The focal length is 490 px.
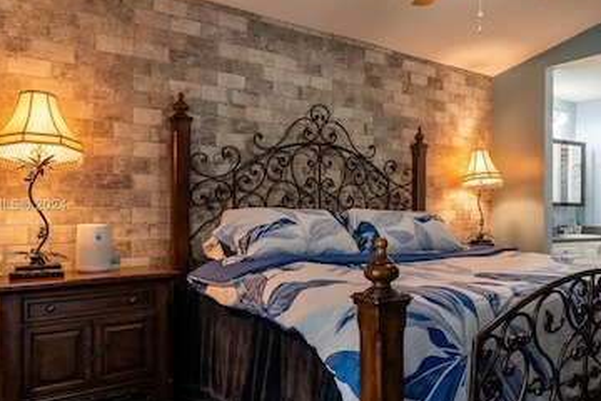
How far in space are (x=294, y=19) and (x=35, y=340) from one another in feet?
8.36

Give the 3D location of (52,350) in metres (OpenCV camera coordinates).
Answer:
(-1.12, 0.70, 2.53)

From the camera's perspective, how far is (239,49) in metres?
3.52

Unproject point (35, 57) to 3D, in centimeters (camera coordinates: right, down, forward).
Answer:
(-139, -77, 297)

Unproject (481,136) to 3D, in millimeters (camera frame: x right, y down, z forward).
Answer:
(1866, -661, 4780)

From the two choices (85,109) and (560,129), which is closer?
(85,109)

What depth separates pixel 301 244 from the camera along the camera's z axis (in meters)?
2.86

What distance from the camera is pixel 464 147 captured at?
465 centimetres

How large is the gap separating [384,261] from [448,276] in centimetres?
94

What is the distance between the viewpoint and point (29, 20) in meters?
2.96

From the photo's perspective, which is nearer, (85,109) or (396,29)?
(85,109)

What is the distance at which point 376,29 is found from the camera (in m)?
3.83

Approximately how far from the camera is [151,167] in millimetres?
3242

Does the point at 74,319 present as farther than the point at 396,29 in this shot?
No

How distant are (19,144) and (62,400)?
1222 millimetres

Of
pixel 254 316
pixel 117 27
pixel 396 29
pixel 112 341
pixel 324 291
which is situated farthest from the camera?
pixel 396 29

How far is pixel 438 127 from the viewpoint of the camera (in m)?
4.48

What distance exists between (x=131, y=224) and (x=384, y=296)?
2.23 meters

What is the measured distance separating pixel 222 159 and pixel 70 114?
0.89 metres

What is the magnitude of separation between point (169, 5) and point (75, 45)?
61 centimetres

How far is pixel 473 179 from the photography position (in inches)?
170

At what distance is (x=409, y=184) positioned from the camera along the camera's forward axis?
4.24m

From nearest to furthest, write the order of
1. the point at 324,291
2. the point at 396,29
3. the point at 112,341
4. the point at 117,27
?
1. the point at 324,291
2. the point at 112,341
3. the point at 117,27
4. the point at 396,29
